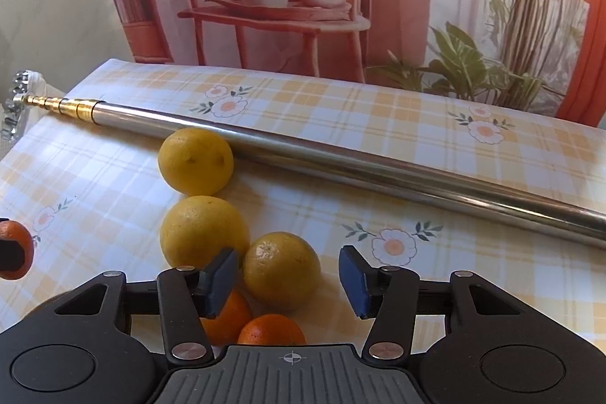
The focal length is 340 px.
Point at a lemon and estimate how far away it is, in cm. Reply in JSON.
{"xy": [195, 161], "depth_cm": 23.4}
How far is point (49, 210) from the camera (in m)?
0.278
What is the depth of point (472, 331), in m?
0.057
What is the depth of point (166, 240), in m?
0.193
